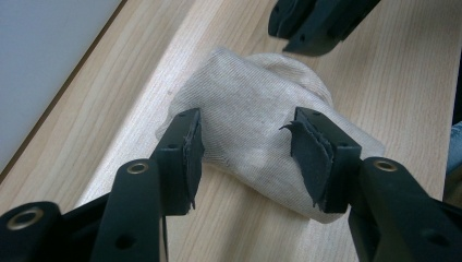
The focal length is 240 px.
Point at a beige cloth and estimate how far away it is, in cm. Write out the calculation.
Position in the image: (247, 91)
Opposite edges: (246, 184), (309, 69)
Size in the image = √((309 - 246)² + (184 - 69)²) = 131 px
Physical size ≈ 5.9 cm
Distance = focal length × physical size / size in the image = 240 × 5.9 / 131 = 10.8 cm
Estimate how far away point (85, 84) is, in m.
0.145
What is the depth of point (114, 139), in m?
0.134
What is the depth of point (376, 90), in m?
0.141
